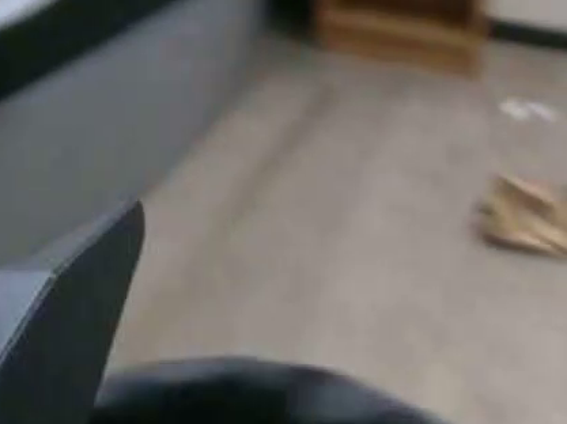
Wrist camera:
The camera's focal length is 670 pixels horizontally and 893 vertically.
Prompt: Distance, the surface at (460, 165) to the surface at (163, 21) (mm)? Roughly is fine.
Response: 540 mm.

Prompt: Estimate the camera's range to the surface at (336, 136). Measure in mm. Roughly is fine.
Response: 1257 mm.

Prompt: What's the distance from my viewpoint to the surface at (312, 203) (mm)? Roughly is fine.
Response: 1050 mm.

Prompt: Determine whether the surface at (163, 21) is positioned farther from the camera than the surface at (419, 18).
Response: Nope.

